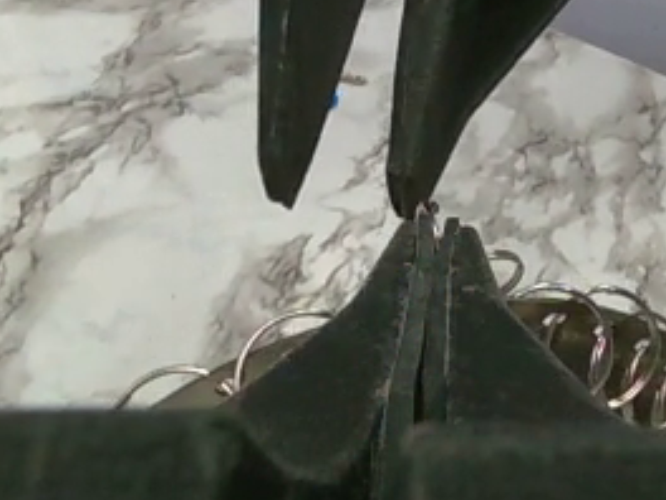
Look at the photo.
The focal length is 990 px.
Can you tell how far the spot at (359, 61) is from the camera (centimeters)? It's 60.0 cm away.
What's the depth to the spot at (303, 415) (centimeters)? 8.3 cm from the camera.
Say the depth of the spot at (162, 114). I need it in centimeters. Depth: 52.8 cm.
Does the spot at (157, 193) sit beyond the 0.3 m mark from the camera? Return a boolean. True
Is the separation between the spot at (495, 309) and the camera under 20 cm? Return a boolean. True
